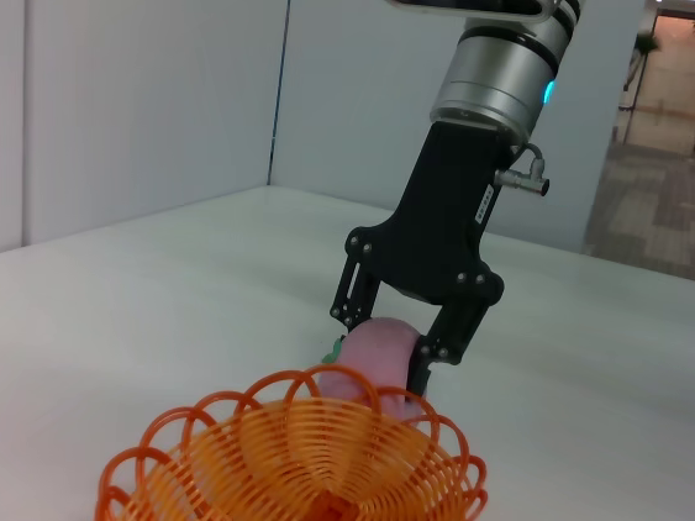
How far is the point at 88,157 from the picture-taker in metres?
0.707

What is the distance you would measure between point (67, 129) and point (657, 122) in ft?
12.547

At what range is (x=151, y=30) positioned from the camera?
0.747 meters

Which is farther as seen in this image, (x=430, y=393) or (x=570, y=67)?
(x=570, y=67)

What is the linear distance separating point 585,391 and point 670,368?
0.110m

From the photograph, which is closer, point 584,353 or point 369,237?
point 369,237

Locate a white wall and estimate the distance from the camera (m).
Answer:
[133,79], 0.740 m

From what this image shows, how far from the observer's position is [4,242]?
64.1 centimetres

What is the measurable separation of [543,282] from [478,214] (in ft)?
1.411

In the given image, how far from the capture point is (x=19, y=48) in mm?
603

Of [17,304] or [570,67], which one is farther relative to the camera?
[570,67]

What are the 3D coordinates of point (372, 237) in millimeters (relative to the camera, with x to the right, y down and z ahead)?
(13, -12, 397)

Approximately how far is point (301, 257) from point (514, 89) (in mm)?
401

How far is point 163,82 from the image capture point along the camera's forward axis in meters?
0.786

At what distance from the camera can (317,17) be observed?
989 millimetres

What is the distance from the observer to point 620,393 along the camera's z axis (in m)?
0.555

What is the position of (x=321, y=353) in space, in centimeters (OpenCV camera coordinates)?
(-1.9, 6.8, 54.3)

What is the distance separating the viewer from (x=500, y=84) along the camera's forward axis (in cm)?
38.5
